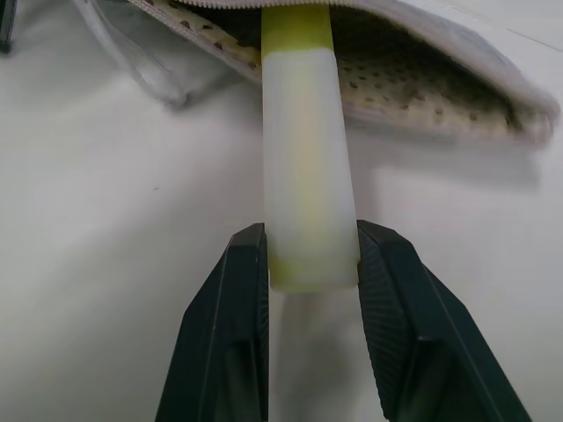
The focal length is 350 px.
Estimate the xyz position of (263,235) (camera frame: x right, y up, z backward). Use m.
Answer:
(-0.003, -0.006, -0.083)

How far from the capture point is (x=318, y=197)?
8.7 centimetres

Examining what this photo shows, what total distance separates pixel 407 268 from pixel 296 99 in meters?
0.054

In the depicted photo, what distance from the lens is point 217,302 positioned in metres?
0.065

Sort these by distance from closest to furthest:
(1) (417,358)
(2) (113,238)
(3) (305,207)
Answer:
1. (1) (417,358)
2. (3) (305,207)
3. (2) (113,238)

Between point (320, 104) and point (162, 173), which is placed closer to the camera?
point (320, 104)

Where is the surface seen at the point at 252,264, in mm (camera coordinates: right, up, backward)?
(-5, -11, -70)

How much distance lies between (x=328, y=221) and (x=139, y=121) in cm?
11.4

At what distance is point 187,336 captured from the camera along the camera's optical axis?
6.1 cm

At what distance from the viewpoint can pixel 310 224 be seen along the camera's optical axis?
0.280 feet

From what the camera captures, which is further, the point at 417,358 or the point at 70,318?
the point at 70,318

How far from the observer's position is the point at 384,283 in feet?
0.224

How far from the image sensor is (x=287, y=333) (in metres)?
0.103

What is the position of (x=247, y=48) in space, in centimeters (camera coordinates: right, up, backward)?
(-1.0, 5.3, -11.3)

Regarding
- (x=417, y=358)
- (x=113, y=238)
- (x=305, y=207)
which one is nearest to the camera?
(x=417, y=358)

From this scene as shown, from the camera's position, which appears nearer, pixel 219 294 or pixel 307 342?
pixel 219 294

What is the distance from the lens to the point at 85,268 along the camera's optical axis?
0.122 metres

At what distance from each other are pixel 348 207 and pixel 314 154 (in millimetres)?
16

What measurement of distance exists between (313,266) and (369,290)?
1.4 cm

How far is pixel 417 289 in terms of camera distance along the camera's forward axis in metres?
0.064

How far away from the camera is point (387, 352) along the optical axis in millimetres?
67

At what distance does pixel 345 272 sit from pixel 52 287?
100mm

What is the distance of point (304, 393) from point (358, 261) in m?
0.042
